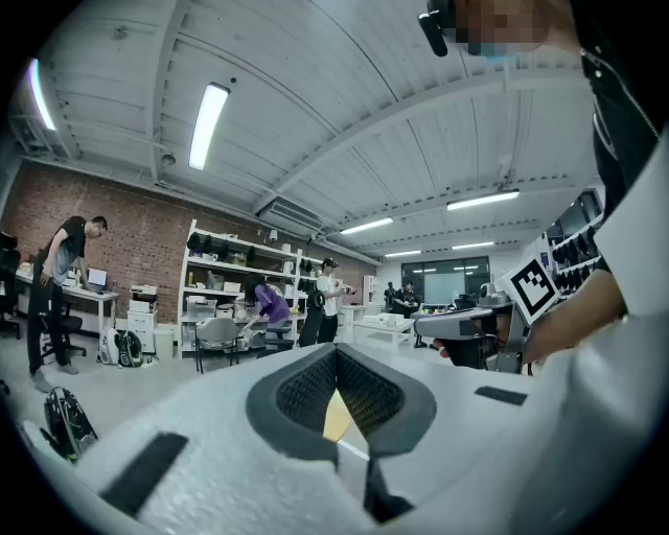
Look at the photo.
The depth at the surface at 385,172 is 2.17 m.
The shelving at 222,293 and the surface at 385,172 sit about 3.12 m from each other.
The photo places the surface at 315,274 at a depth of 3.80 m.
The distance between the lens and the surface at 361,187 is 2.59 m.
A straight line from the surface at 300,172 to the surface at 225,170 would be 1.23 m long.
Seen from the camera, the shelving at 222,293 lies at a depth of 2.10 m.
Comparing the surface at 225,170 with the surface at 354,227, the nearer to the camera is the surface at 225,170.
